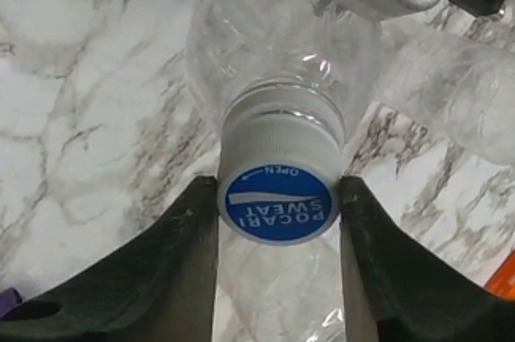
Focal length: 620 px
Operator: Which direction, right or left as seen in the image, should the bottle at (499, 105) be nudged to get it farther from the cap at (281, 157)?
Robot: right
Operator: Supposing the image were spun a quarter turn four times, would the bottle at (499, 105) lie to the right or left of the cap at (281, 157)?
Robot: right
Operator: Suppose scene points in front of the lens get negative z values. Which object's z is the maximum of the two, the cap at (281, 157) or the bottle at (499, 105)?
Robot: the cap
